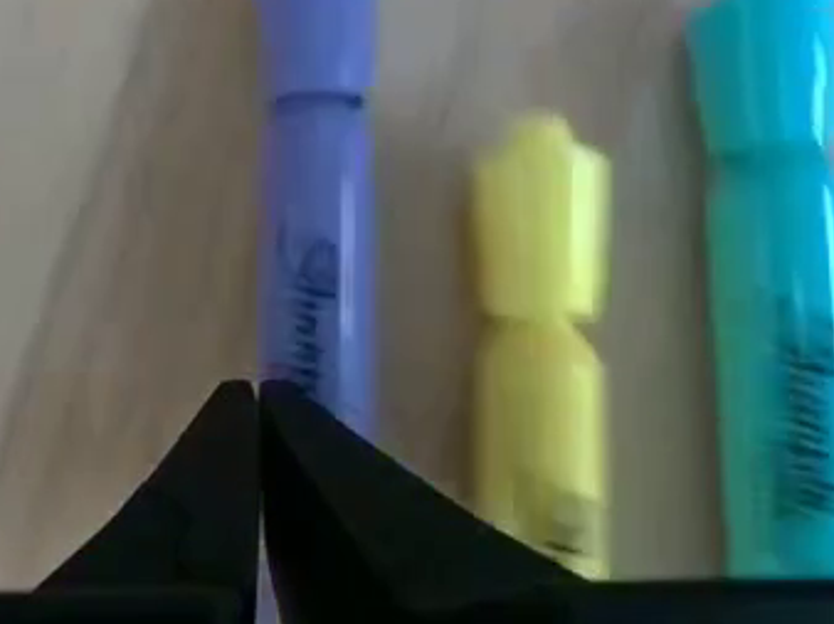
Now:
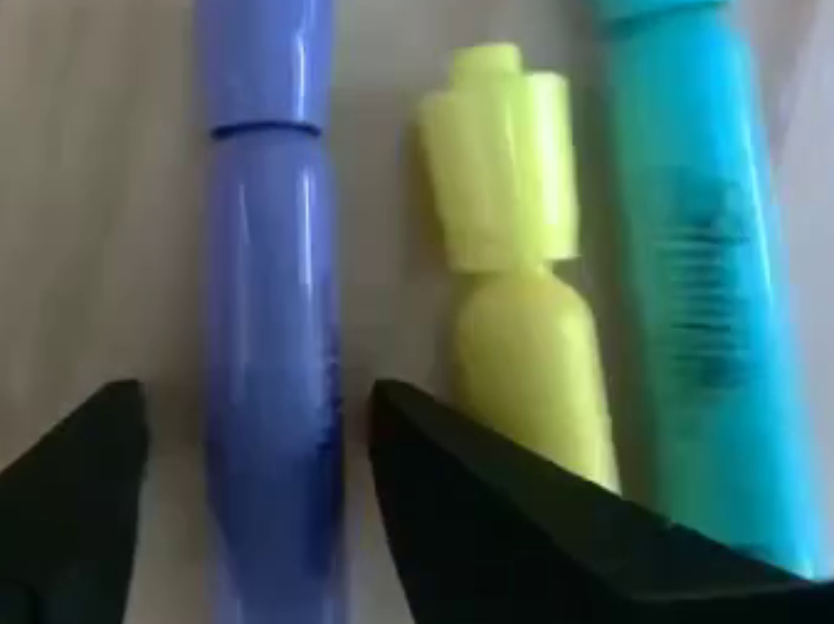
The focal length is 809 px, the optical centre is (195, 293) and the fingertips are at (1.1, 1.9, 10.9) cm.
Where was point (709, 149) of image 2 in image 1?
[804, 284]
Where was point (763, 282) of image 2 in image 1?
out of view
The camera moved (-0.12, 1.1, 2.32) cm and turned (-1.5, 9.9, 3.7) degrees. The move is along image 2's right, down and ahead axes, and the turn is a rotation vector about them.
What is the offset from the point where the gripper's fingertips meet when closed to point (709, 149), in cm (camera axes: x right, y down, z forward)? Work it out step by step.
In image 1: (804, 284)
Lens distortion: small
Without the rotation = (804, 284) rotated by (1.5, -9.9, -3.7) degrees = (607, 234)
Disparity in x = 607 - 709 = -102 px
Pixels from centre = 607 - 195 = 412 px
Depth = (focal length · move right - pixels from centre · move ahead) / disparity = (809 · (-0.12) - 412 · 2.32) / (-102) = (-97.08 - 955.84) / (-102) = -1052.92 / (-102) = 10.3 cm
Right of the camera = (x - centre x) · depth / focal length = (709 - 195) · 10.3 / 809 = 6.5 cm
Down from the camera = (y - centre y) · depth / focal length = (149 - 293) · 10.3 / 809 = -1.8 cm
From the fingertips = (right, down, depth) - fingertips = (6.5, -1.8, 10.3) - (1.1, 1.9, 10.9) = (5.4, -3.7, -0.6) cm
Between the fingers? no
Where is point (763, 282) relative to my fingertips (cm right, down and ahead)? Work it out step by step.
In image 1: out of view, so can't triangulate
Estimated depth ≈ 9.4 cm
Right of the camera = (x - centre x) · depth / focal length = (763 - 195) · 9.4 / 809 = 6.6 cm
Down from the camera = (y - centre y) · depth / focal length = (282 - 293) · 9.4 / 809 = -0.1 cm
From the fingertips = (right, down, depth) - fingertips = (6.6, -0.1, 9.4) - (1.1, 1.9, 10.9) = (5.5, -2.0, -1.5) cm
Between the fingers? no
